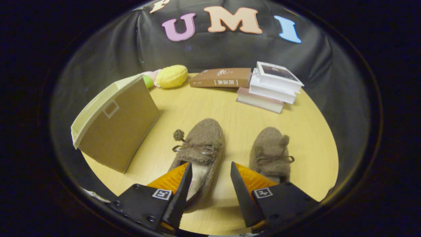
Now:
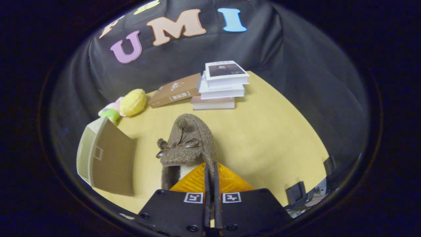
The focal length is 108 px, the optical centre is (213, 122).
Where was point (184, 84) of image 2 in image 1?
[232, 73]
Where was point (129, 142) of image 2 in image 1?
[154, 112]
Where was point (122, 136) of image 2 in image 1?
[150, 103]
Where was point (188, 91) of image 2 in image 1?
[237, 80]
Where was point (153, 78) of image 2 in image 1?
[200, 61]
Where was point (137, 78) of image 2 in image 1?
[182, 57]
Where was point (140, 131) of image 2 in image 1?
[171, 105]
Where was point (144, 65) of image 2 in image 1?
[194, 46]
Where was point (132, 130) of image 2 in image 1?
[161, 101]
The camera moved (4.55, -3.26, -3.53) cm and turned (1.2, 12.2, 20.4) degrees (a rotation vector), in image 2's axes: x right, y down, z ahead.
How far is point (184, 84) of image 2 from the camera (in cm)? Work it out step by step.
In image 1: (232, 73)
Lens distortion: too large to triangulate
Depth ≈ 44.1 cm
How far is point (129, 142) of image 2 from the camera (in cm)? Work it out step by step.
In image 1: (154, 112)
Lens distortion: too large to triangulate
Depth ≈ 30.3 cm
